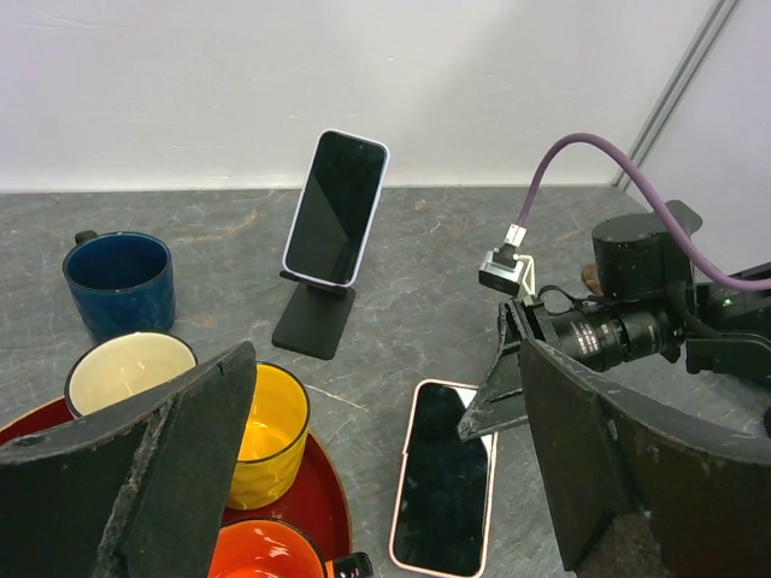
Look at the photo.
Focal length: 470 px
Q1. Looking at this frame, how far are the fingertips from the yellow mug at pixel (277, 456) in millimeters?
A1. 212mm

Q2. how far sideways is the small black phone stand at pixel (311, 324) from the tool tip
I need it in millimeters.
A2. left 88mm

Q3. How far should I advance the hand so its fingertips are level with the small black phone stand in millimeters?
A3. 228mm

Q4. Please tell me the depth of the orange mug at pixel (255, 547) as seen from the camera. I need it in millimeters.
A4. 306mm

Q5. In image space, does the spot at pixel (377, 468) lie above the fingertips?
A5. no

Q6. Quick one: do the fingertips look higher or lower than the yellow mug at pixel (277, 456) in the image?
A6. higher

